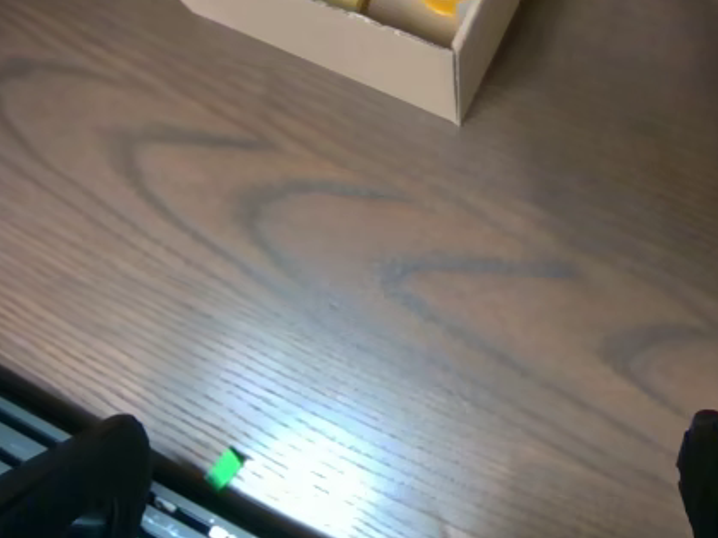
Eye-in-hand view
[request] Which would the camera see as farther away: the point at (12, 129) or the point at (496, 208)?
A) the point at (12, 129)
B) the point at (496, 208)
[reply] A)
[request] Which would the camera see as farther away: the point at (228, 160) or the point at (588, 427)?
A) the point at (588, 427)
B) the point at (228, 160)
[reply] B)
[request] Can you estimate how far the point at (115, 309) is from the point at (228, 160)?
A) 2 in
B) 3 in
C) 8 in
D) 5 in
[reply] D)
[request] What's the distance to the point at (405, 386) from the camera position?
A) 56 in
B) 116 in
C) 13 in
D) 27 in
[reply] C)
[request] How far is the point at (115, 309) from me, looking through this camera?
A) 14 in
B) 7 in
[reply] A)
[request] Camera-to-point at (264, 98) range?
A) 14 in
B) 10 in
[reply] A)
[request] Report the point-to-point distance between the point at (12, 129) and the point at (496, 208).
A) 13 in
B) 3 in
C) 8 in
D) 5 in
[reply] A)
